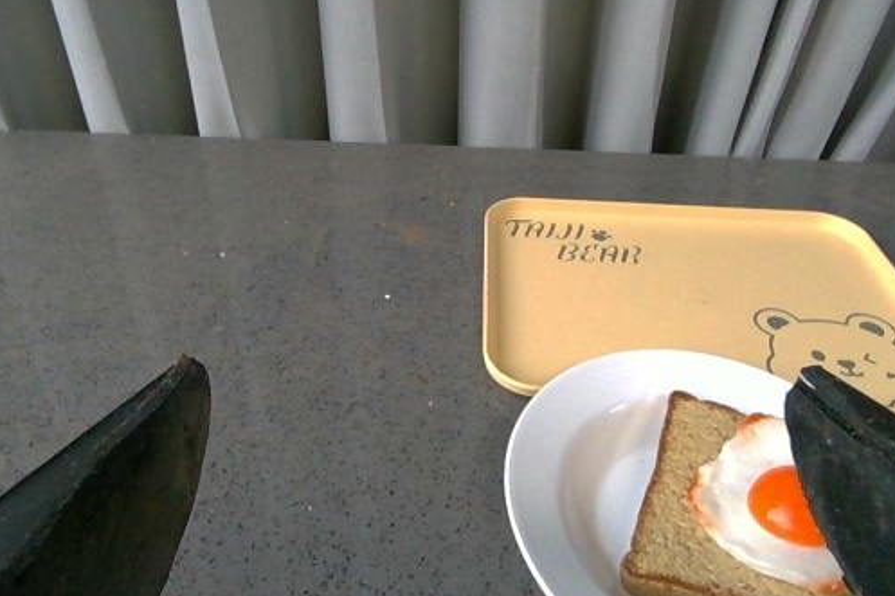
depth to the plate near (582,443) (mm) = 381
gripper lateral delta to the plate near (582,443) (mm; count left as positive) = -74
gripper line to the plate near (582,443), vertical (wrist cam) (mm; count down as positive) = 218
